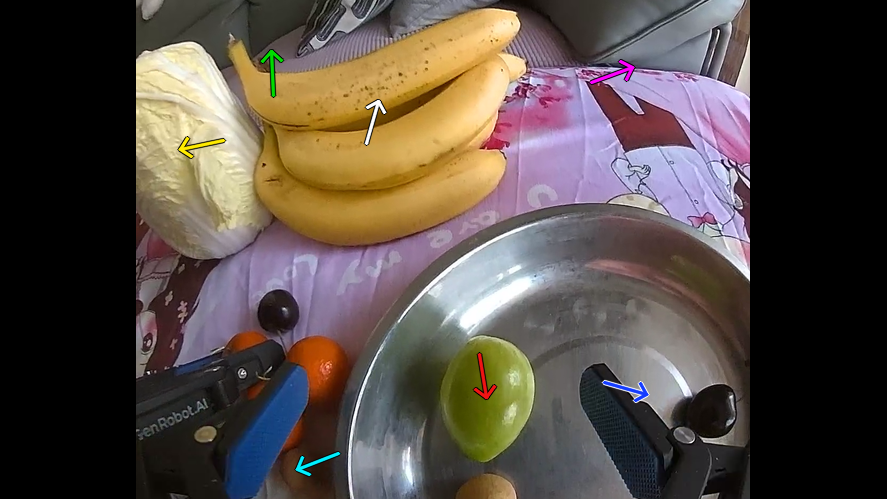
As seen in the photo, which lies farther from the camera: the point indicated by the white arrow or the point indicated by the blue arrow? point indicated by the white arrow
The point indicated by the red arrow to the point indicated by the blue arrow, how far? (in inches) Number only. 3.5
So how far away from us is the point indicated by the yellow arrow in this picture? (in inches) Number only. 5.2
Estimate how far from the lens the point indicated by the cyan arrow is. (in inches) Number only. 4.8
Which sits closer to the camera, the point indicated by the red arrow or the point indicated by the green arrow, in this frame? point indicated by the red arrow
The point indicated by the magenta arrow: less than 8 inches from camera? no
